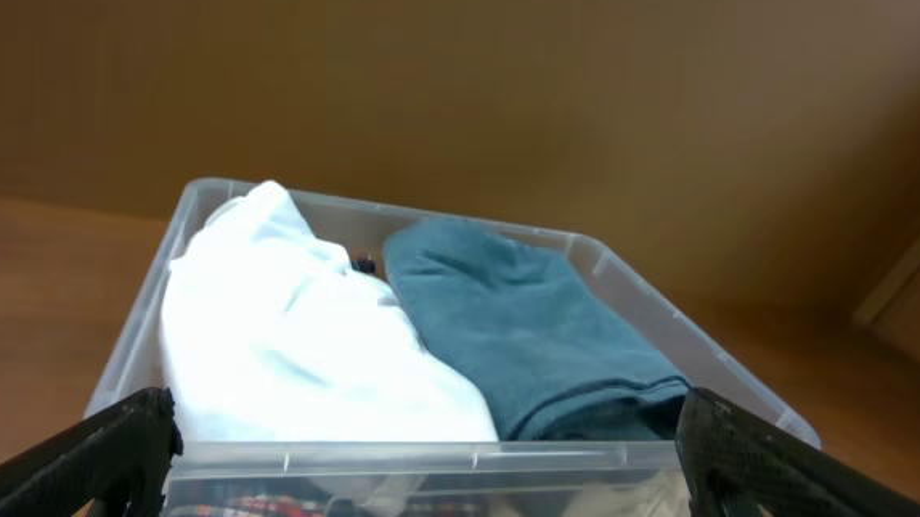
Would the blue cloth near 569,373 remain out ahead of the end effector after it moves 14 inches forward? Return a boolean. False
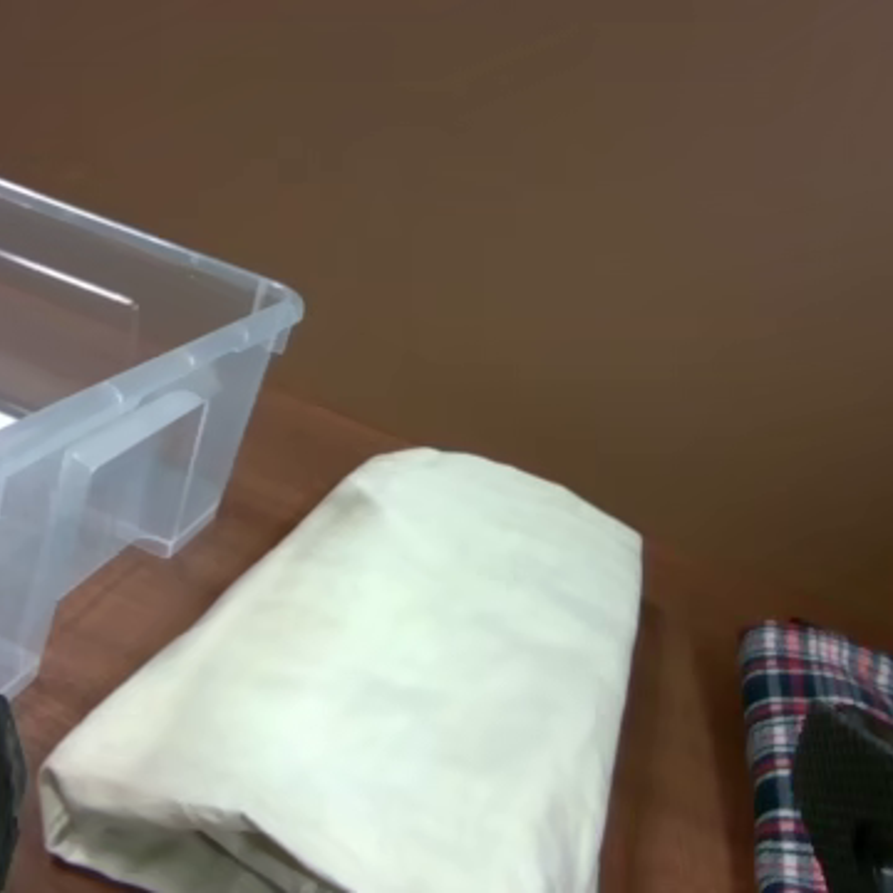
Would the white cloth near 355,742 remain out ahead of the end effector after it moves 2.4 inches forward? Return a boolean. True
